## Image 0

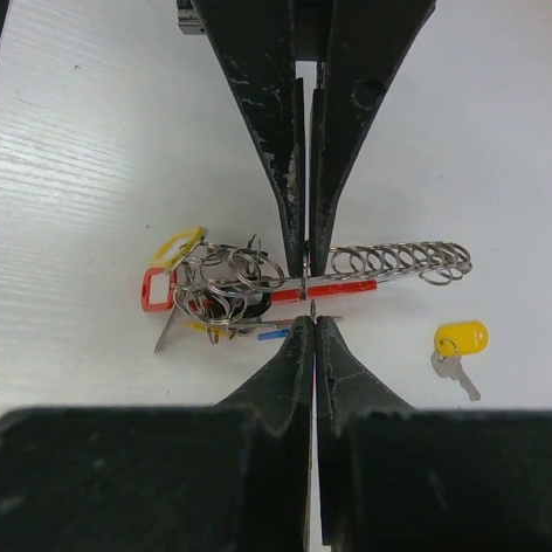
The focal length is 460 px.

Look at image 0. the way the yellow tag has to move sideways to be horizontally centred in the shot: left.
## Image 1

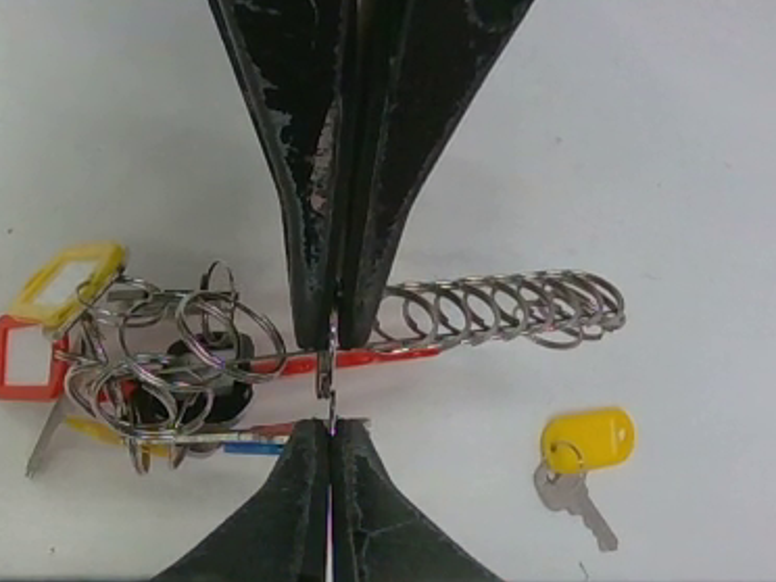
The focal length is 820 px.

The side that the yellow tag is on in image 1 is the right.
